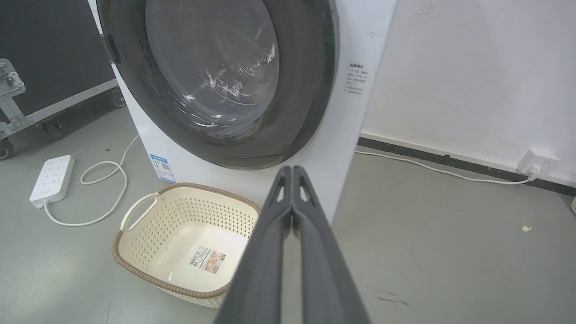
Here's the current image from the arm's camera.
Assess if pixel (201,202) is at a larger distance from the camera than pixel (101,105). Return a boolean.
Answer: False
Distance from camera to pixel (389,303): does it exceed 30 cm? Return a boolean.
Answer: True
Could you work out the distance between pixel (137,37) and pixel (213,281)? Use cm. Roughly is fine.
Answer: 57
